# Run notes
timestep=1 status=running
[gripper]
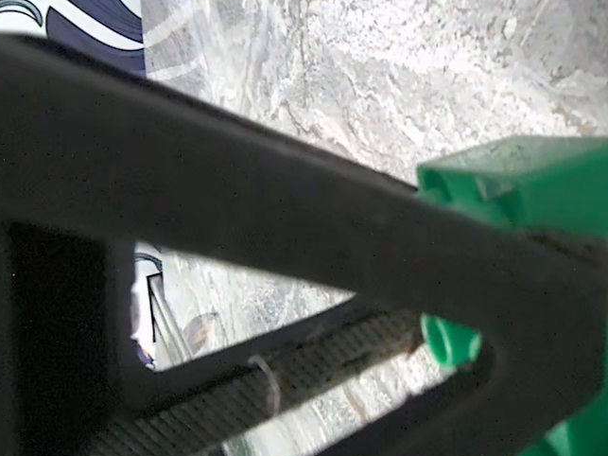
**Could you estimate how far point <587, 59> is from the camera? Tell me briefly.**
I'd say 108 mm.

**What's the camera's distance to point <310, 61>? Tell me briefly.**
It's about 224 mm away.

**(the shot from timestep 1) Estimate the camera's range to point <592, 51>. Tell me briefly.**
It's 106 mm away.

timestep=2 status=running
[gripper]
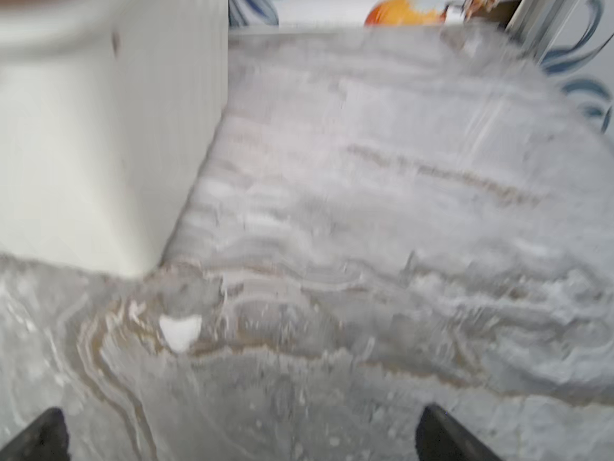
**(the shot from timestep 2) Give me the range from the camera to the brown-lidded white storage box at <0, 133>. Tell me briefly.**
Close to 104 mm.

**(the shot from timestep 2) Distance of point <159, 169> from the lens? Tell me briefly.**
Roughly 166 mm.

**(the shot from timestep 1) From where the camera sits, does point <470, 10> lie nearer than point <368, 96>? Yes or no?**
Yes.

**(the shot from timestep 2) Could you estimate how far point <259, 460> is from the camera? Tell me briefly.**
Somewhere near 145 mm.

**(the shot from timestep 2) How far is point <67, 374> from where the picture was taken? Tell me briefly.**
150 mm or so.

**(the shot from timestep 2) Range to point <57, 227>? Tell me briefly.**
It's about 149 mm away.

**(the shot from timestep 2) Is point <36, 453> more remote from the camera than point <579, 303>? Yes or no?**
No.

